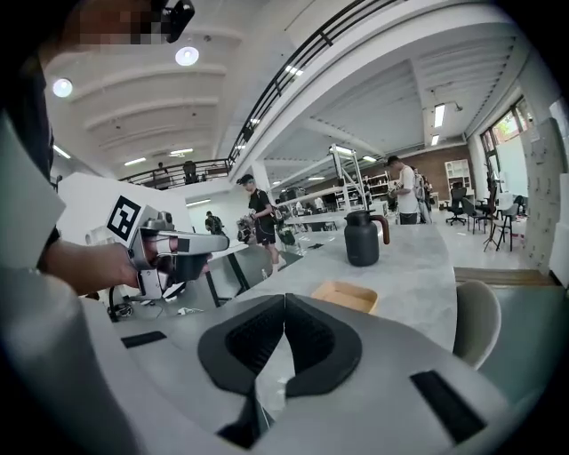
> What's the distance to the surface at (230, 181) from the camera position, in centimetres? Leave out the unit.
483.7
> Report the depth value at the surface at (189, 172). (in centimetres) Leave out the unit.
417.6
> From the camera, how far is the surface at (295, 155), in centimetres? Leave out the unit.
387.0
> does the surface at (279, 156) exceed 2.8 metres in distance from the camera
Yes
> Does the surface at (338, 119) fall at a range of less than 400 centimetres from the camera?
Yes
